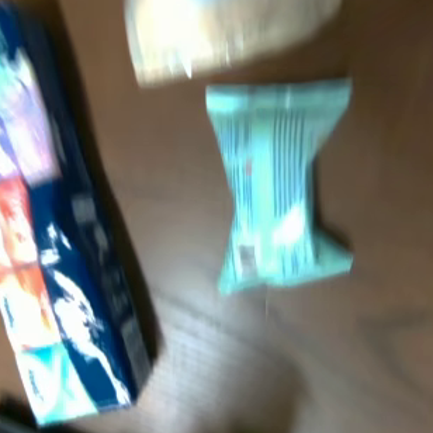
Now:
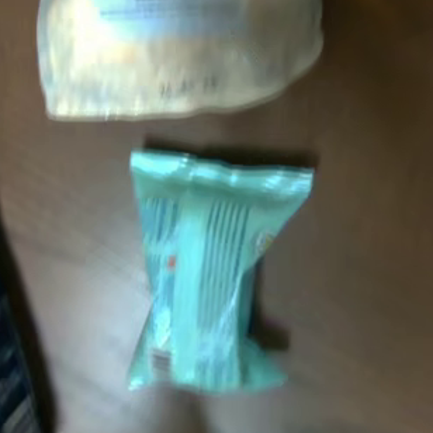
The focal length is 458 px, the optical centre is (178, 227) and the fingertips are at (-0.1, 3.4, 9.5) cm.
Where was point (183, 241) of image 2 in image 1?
[255, 149]
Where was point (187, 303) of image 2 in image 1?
[264, 199]
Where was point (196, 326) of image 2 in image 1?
[273, 217]
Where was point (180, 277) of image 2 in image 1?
[256, 179]
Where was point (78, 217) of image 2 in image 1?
[164, 161]
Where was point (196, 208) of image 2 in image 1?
[262, 121]
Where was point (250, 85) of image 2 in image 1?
[294, 16]
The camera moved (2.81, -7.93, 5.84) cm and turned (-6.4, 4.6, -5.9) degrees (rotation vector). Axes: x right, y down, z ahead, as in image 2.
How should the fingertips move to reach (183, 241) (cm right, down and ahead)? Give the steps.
Same point in image 1: (255, 149)
Lens distortion: small
With the camera's turn undone = (255, 149) rotated by (6.4, -4.6, 5.9) degrees = (229, 103)
Shift in y = 103 - 241 = -138 px
Pixels from centre = 103 - 227 = -124 px
Depth = (focal length * move down - pixels from centre * move ahead) / shift = (458 * (-7.93) - (-124) * 5.84) / (-138) = (-3631.94 - (-724.16)) / (-138) = -2907.78 / (-138) = 21.1 cm
Right of the camera = (x - centre x) * depth / focal length = (183 - 178) * 21.1 / 458 = 0.2 cm
Down from the camera = (y - centre y) * depth / focal length = (241 - 227) * 21.1 / 458 = 0.6 cm
Offset = (right, down, depth) - fingertips = (0.2, 0.6, 21.1) - (-0.1, 3.4, 9.5) = (0.3, -2.8, 11.6) cm
Would closing now pinch that exact spot? no
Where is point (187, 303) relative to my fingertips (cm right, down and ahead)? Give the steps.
Same point in image 1: (264, 199)
Lens distortion: small
With the camera's turn undone = (264, 199) rotated by (6.4, -4.6, 5.9) degrees = (232, 155)
Shift in y = 155 - 303 = -148 px
Pixels from centre = 155 - 227 = -72 px
Depth = (focal length * move down - pixels from centre * move ahead) / shift = (458 * (-7.93) - (-72) * 5.84) / (-148) = (-3631.94 - (-420.48)) / (-148) = -3211.46 / (-148) = 21.7 cm
Right of the camera = (x - centre x) * depth / focal length = (187 - 178) * 21.7 / 458 = 0.4 cm
Down from the camera = (y - centre y) * depth / focal length = (303 - 227) * 21.7 / 458 = 3.6 cm
Offset = (right, down, depth) - fingertips = (0.4, 3.6, 21.7) - (-0.1, 3.4, 9.5) = (0.5, 0.2, 12.2) cm
Would closing now pinch that exact spot? no
